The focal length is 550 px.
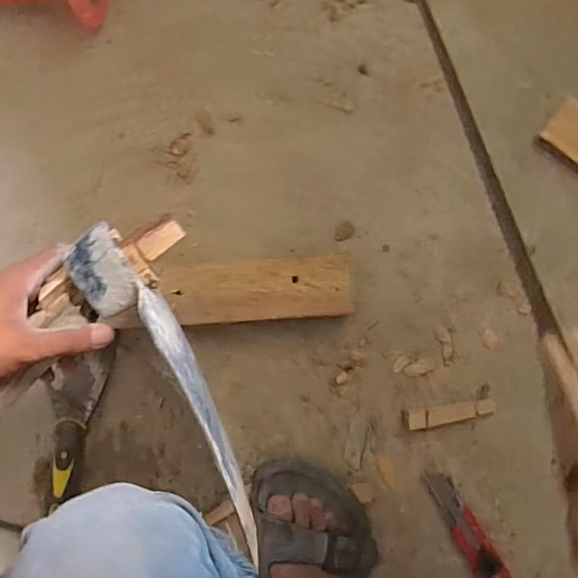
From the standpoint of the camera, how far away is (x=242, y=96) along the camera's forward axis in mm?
576

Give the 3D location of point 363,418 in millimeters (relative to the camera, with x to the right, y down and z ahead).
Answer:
(73, 135, 559)

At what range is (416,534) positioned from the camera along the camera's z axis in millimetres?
559

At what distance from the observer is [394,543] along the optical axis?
22.17 inches

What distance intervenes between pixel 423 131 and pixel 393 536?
1.366 ft

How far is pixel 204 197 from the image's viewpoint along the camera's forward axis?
0.561m

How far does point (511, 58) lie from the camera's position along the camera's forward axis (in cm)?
61.0

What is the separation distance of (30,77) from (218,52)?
0.192 meters

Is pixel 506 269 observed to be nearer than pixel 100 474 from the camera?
No

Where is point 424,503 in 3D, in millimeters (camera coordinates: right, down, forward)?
(137, 222, 558)

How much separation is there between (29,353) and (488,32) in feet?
1.789

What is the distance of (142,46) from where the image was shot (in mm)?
563

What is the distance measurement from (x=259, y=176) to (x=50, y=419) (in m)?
0.327

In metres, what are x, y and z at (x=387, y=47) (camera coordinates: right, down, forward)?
(0.096, -0.242, 0.597)

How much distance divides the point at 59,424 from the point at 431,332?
15.14 inches

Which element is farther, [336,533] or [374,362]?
[374,362]

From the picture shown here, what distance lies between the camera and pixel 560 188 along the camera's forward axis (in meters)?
0.584

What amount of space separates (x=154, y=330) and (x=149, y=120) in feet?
0.983

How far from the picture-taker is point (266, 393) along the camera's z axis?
21.69 inches

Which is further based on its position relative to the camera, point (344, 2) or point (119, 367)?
point (344, 2)

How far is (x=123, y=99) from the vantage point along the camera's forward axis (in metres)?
0.560
